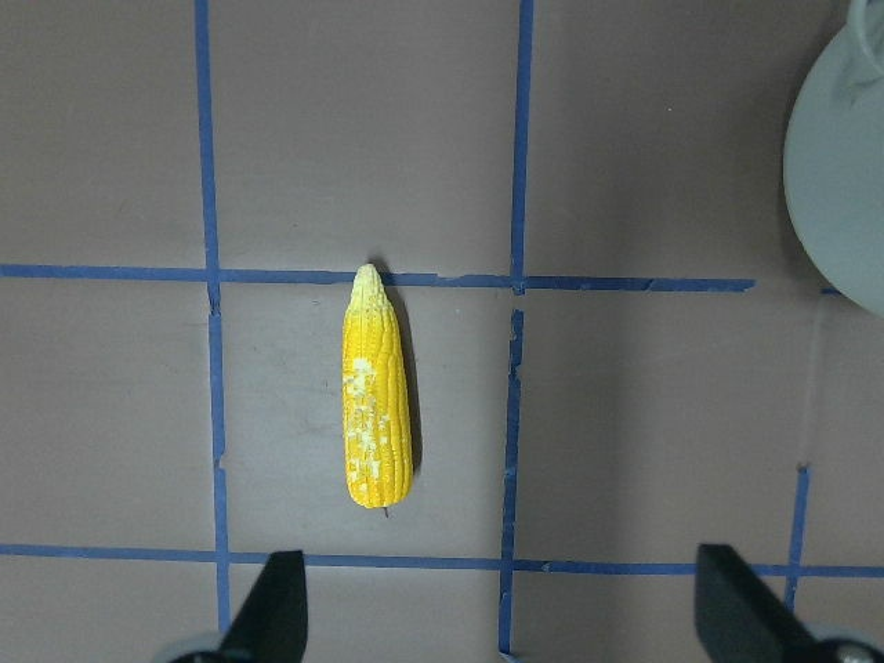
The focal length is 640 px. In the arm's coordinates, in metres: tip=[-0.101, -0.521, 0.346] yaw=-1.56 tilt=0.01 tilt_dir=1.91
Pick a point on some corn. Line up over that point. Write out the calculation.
Corn: pixel (373, 390)
Where the gripper would land: (467, 355)
Gap right in the image ≈ -0.070 m
Gap up in the image ≈ -0.018 m
Image right, in the arm's axes = (cos(yaw), sin(yaw)) = (cos(-1.56), sin(-1.56)) = (0.011, -1.000)
Image up, in the arm's axes = (-sin(yaw), cos(yaw)) = (1.000, 0.011)
Move = gap right · image right + gap up · image up = -0.070 · (0.011, -1.000) + (-0.018) · (1.000, 0.011) = (-0.019, 0.070) m
Goal = tip + move = (-0.101, -0.521) + (-0.019, 0.070) = (-0.120, -0.451) m
Length of the move = √((-0.019)² + 0.070²) = 0.073 m
Lined up already (within 0.02 m)? 0.073 ≥ 0.02, so no
